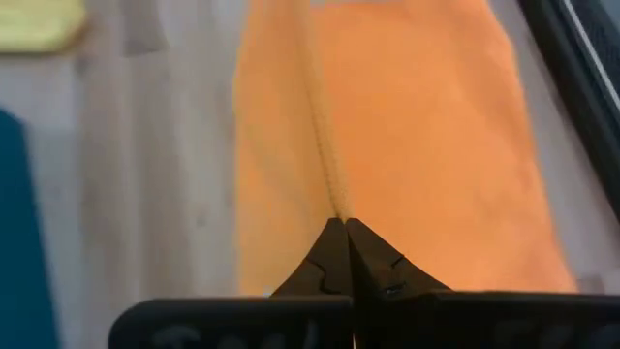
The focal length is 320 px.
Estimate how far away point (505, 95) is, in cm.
25.8
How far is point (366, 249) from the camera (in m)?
0.080
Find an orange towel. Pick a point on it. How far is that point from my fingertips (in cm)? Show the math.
Where the fingertips would meet: pixel (341, 230), depth: about 10.9 cm
Orange towel: pixel (384, 134), depth: about 24.6 cm
Ahead = object depth - fingertip depth = 24.6 - 10.9 = 13.7 cm
Right of the fingertips: about 4.6 cm
Down from the fingertips: about -5.1 cm
Total distance = sqrt(ahead^2 + right^2 + down^2) = sqrt(13.7^2 + 4.6^2 + (-5.1)^2) = 15.3 cm
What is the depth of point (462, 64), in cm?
26.3
